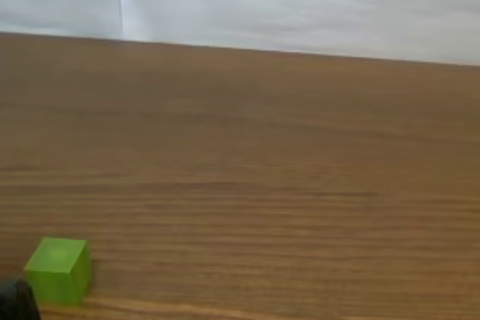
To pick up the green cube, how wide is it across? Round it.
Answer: For the green cube, the width is 0.04 m.
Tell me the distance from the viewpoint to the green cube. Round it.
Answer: The estimated depth of the green cube from the camera is 0.31 m.
